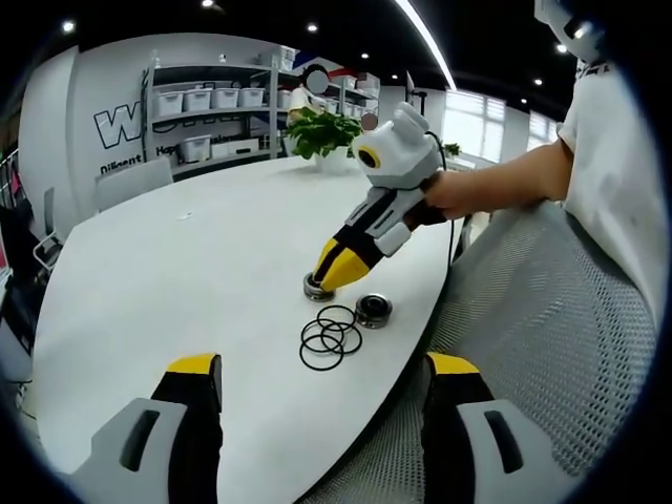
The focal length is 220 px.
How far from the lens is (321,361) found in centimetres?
19.9

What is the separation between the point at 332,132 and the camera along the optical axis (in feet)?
2.679

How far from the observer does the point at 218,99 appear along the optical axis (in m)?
1.577

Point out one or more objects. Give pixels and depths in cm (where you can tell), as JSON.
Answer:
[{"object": "potted plant", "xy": [320, 131], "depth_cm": 81.8}, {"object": "metal wheel", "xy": [373, 310], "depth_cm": 23.9}, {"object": "mesh chair", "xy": [525, 315]}]

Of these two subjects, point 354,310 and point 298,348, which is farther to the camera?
point 354,310

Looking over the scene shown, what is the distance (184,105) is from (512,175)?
2.392 m

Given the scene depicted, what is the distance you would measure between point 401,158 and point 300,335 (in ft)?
0.663

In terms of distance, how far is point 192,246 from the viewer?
1.207 ft

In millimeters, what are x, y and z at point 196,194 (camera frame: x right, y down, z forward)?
(-477, -216, 665)

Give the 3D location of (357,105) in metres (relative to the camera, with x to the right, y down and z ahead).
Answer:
(0.541, -3.096, 3.808)

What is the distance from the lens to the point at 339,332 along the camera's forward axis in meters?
0.232

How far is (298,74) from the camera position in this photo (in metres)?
2.180

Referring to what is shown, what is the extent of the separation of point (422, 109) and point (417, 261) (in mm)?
2110

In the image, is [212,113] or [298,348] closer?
[298,348]

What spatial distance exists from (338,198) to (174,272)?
467mm

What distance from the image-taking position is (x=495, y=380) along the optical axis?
0.112 m

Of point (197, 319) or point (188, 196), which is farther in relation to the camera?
point (188, 196)

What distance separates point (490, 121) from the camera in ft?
11.850
